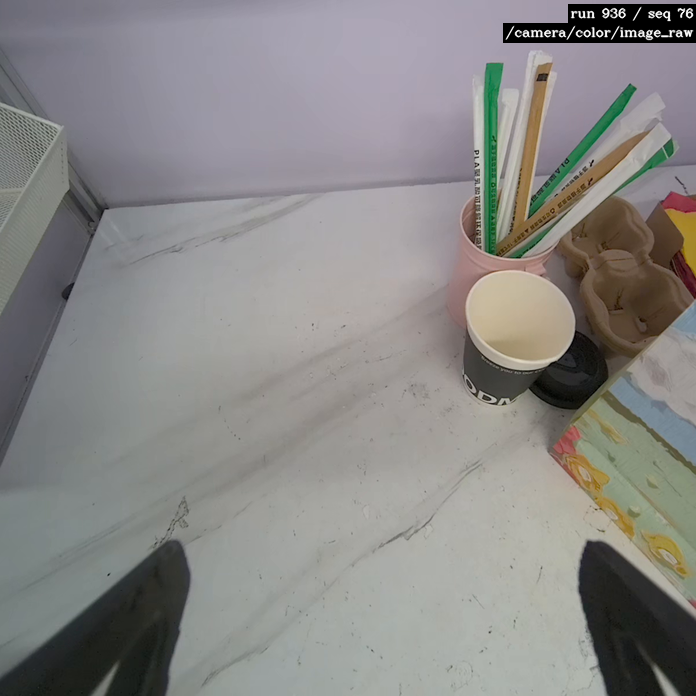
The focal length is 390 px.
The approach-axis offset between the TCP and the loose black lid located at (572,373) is 275 millimeters.
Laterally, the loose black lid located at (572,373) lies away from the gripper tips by 189 millimeters right.
